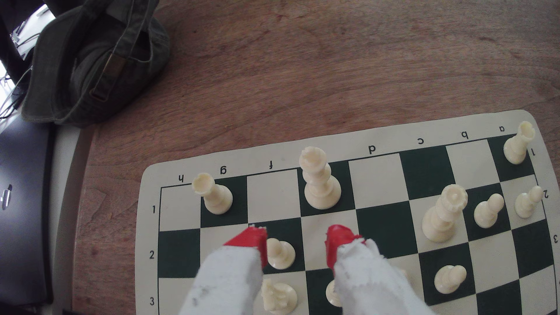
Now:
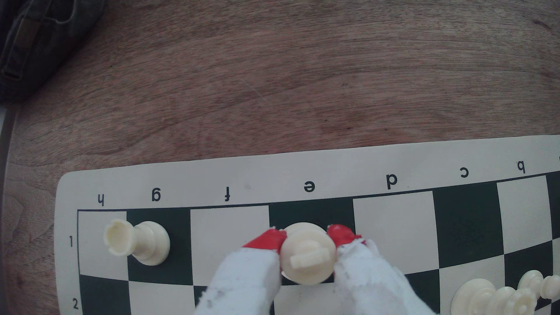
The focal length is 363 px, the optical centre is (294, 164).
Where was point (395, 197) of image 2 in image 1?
[375, 158]
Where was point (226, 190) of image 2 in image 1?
[270, 163]
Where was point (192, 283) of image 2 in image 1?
[247, 222]
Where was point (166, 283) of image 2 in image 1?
[228, 224]
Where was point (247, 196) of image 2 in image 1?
[283, 165]
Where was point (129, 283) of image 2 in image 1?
[201, 229]
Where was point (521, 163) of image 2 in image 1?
[464, 132]
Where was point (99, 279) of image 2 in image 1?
[176, 231]
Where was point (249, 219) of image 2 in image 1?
[284, 179]
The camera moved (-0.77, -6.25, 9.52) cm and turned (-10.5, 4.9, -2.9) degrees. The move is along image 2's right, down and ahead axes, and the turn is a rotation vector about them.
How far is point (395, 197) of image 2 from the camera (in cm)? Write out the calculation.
Same point in image 1: (375, 158)
Lens distortion: small
Corrected for the turn = (375, 158) rotated by (10.5, -4.9, 2.9) degrees = (346, 94)
Disparity in y = 94 - 197 = -103 px
Pixels from centre = 94 - 164 = -70 px
Depth = (focal length · move down - pixels from centre · move ahead) / disparity = (363 · (-6.25) - (-70) · 9.52) / (-103) = (-2268.75 - (-666.4)) / (-103) = -1602.35 / (-103) = 15.6 cm
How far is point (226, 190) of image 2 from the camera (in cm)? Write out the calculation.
Same point in image 1: (270, 163)
Lens distortion: small
Corrected for the turn = (270, 163) rotated by (10.5, -4.9, 2.9) degrees = (240, 93)
Disparity in y = 93 - 190 = -97 px
Pixels from centre = 93 - 164 = -71 px
Depth = (focal length · move down - pixels from centre · move ahead) / disparity = (363 · (-6.25) - (-71) · 9.52) / (-97) = (-2268.75 - (-675.92)) / (-97) = -1592.83 / (-97) = 16.4 cm
